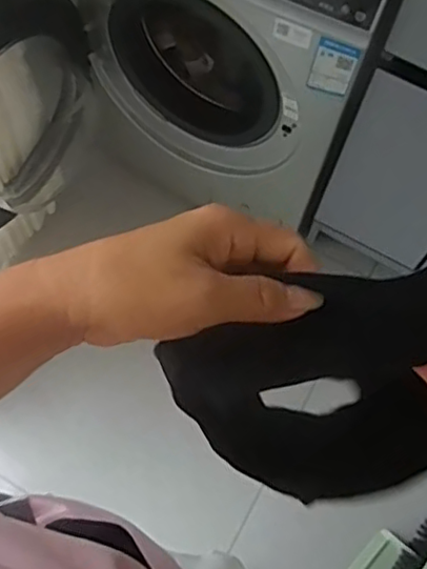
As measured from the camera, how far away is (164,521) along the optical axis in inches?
54.90

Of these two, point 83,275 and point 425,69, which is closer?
point 83,275

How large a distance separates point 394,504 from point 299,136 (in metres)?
0.745

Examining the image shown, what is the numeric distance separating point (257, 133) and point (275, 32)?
0.916 ft

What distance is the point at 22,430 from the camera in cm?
143.1

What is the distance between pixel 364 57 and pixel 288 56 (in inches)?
4.93

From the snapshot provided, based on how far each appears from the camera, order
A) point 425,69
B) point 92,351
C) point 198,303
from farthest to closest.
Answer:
1. point 92,351
2. point 425,69
3. point 198,303

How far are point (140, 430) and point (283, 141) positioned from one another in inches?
27.09

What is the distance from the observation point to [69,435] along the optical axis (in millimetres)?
1438

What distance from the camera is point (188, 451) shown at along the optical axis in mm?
1424

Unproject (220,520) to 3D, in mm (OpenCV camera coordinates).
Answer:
(14, 476, 1375)

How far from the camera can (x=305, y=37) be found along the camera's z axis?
3.185 ft

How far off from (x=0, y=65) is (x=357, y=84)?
0.566 m

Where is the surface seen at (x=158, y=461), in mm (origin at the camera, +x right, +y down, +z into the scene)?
(-117, 372, 1424)

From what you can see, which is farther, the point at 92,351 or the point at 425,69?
the point at 92,351

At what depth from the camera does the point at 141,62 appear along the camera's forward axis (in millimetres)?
1300

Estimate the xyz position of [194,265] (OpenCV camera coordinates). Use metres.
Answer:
(-0.009, -0.009, 0.293)

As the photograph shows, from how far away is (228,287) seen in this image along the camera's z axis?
0.967 ft

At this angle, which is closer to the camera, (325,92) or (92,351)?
(325,92)

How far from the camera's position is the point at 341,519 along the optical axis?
4.420 feet

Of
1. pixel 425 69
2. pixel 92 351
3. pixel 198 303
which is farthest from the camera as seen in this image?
pixel 92 351

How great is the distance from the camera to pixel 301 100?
1.107 metres

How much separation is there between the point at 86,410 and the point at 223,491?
0.338m
